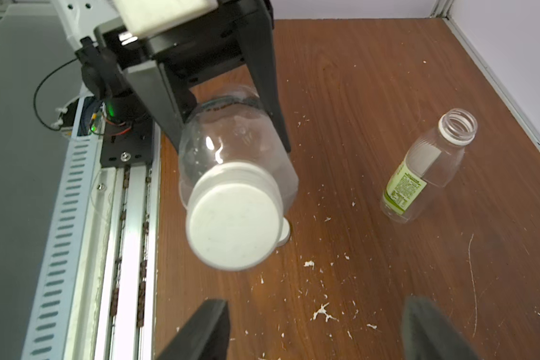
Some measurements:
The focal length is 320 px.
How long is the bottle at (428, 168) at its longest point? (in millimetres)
185 millimetres

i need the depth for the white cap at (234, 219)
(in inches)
5.2 inches

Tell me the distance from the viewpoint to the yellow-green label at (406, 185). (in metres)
0.433 metres

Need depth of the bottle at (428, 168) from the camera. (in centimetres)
39.9 centimetres

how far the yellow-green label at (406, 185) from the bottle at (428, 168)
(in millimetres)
45 millimetres

